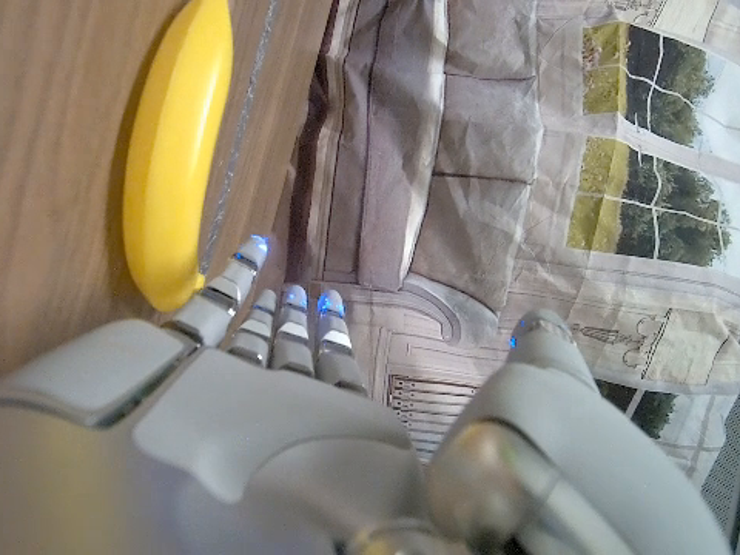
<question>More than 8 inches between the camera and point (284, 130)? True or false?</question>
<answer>True</answer>
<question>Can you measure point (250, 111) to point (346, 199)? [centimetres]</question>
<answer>About 23.6 centimetres, straight-line.</answer>
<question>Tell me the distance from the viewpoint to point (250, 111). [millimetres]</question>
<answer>Somewhere near 305 millimetres.</answer>
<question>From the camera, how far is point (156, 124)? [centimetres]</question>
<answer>That's 13.7 centimetres.</answer>
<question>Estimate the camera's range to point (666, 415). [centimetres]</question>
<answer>The depth is 60.7 centimetres.</answer>
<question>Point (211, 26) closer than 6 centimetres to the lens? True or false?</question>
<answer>False</answer>
